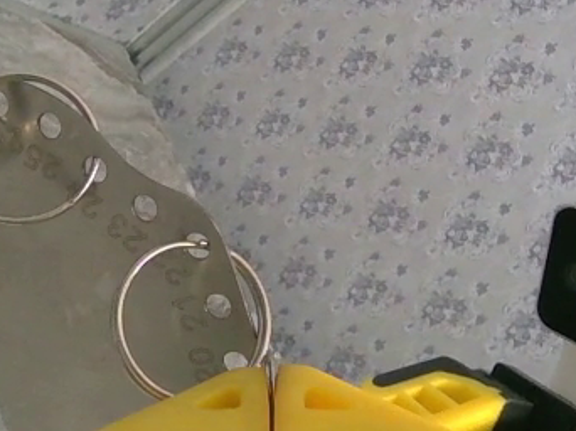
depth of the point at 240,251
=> About 83.3 cm from the camera.
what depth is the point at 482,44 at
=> Looks like 71.9 cm.
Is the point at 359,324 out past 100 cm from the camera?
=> No.
